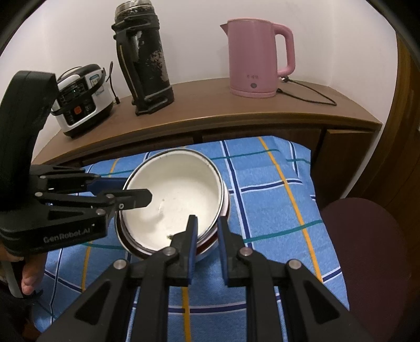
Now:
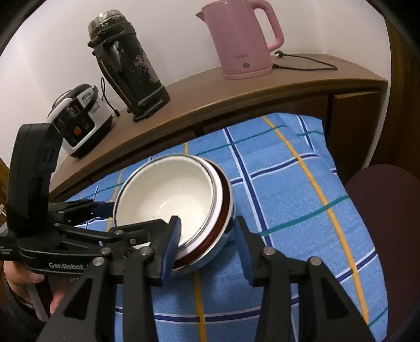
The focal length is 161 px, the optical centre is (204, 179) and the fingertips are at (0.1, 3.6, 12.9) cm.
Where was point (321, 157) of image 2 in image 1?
[304, 184]
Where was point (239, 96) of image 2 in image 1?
[241, 114]
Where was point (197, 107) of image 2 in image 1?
[201, 116]
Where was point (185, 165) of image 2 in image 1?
[197, 163]
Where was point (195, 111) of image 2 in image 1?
[198, 119]
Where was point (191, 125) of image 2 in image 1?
[192, 131]
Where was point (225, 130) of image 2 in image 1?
[223, 143]
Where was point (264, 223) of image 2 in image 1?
[248, 232]
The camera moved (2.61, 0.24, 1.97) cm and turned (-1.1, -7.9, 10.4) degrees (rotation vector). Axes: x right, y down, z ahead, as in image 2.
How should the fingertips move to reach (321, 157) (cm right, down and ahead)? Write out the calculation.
In image 1: (304, 184)
Lens distortion: too large to triangulate
Depth by eye ≈ 18.6 cm
Right of the camera ≈ 16.9 cm
Down from the camera ≈ -3.1 cm
Offset = (right, down, depth) − fingertips = (16.9, -3.1, 18.6) − (0.1, 3.6, 12.9) = (16.8, -6.7, 5.7) cm
Would the fingertips close on that exact spot? no
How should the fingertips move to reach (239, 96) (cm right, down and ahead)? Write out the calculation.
In image 1: (241, 114)
Lens distortion: too large to triangulate
Depth by eye ≈ 26.0 cm
Right of the camera ≈ 6.2 cm
Down from the camera ≈ -15.1 cm
Offset = (right, down, depth) − fingertips = (6.2, -15.1, 26.0) − (0.1, 3.6, 12.9) = (6.1, -18.7, 13.1) cm
Would the fingertips close on that exact spot? no
